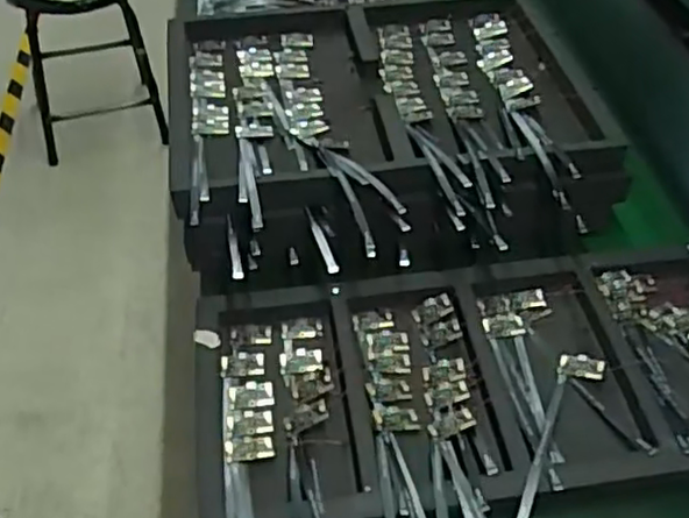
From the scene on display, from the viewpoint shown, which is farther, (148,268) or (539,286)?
(148,268)

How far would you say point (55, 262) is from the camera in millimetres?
1752

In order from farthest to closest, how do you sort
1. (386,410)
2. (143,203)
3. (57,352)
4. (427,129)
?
(143,203) > (57,352) > (427,129) > (386,410)

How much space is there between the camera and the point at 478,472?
591 millimetres

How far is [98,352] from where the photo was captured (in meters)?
1.580

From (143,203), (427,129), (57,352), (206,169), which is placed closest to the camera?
(206,169)

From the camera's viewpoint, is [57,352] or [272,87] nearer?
[272,87]

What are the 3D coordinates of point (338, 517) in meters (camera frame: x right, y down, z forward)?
(-0.005, 0.187, 0.565)

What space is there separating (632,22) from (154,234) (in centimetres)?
107.8

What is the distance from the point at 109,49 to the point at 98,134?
0.826 feet

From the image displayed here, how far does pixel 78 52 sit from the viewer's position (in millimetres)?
1986

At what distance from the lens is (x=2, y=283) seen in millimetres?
1725

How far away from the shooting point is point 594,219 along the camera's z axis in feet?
2.573

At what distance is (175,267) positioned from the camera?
163.9 cm

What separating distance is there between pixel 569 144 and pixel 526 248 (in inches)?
4.55

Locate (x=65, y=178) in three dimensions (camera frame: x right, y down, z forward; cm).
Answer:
(-70.1, -20.3, 189.2)

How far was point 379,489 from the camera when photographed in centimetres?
58.2

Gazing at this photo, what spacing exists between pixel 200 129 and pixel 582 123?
39.6 cm

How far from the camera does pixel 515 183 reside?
0.735 m

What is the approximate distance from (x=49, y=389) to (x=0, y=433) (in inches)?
4.61

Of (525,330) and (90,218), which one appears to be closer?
(525,330)

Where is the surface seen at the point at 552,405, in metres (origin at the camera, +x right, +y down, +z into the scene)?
(0.176, 0.123, 0.650)

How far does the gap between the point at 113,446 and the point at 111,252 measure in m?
0.469
